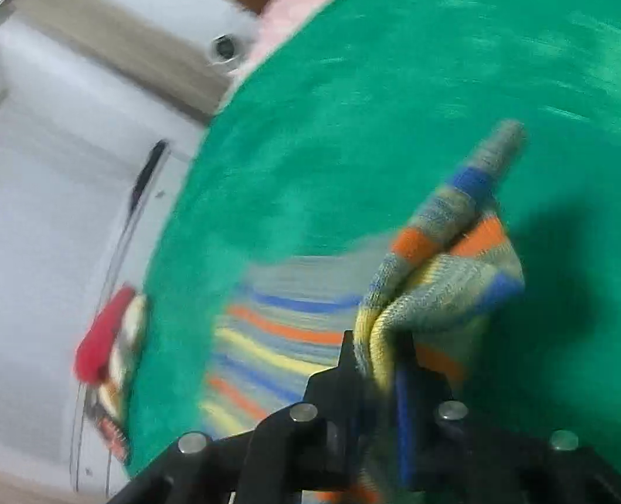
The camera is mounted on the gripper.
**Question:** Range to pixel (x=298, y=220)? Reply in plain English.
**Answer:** 38.4 cm, roughly.

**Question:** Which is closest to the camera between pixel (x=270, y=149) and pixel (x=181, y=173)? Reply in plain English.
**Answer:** That's pixel (x=270, y=149).

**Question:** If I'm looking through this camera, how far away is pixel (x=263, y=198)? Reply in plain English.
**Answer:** Roughly 49.1 cm from the viewpoint.

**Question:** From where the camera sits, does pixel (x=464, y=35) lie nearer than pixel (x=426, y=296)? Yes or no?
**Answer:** No

